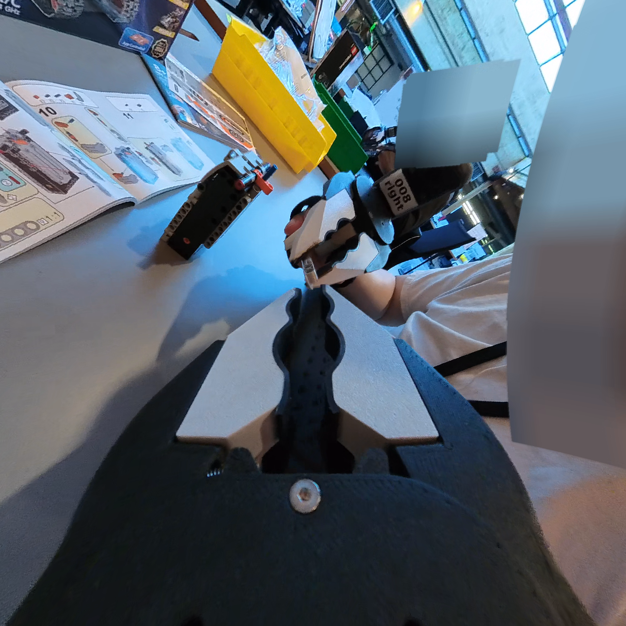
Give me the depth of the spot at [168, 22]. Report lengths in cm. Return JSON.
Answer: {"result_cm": 38.1}
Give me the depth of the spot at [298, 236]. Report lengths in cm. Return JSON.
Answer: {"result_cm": 18.8}
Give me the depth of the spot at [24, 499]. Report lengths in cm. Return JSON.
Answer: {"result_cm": 13.0}
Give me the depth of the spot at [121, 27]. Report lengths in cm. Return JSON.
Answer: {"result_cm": 33.9}
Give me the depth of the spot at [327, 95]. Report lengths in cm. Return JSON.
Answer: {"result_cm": 95.4}
